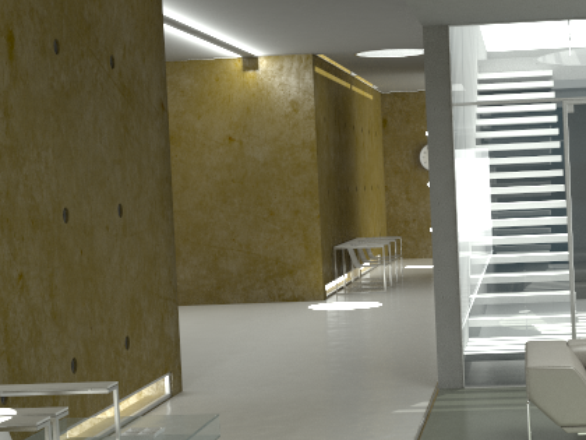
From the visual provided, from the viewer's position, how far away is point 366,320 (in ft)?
45.9

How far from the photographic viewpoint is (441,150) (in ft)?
30.0

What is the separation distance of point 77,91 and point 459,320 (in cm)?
327

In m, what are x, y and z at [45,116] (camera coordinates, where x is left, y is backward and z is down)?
(1.41, -7.30, -0.59)

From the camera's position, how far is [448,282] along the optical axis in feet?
30.1

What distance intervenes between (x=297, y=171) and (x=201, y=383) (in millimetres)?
6793

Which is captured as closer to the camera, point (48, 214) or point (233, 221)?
point (48, 214)

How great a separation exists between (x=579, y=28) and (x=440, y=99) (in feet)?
3.77

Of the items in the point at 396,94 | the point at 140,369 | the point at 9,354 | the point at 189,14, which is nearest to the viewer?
the point at 9,354

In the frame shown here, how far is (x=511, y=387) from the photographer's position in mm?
9047

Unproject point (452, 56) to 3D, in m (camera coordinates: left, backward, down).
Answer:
(-1.18, -9.09, -1.21)

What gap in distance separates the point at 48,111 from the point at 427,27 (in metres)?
3.09

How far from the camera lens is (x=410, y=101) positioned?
24.2 metres

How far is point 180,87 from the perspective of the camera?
55.3ft

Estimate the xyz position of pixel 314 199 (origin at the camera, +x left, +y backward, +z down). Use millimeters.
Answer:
(-295, -16573, -279)

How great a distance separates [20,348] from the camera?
6817 millimetres

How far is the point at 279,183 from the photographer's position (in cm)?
1665

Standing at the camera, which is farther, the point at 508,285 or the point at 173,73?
the point at 173,73

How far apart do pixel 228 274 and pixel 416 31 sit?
442 centimetres

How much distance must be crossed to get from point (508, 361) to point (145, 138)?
10.3 feet

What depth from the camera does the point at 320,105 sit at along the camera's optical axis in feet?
55.7

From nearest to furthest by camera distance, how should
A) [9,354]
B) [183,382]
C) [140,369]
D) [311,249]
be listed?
[9,354] < [140,369] < [183,382] < [311,249]

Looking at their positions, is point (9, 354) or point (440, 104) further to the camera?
point (440, 104)
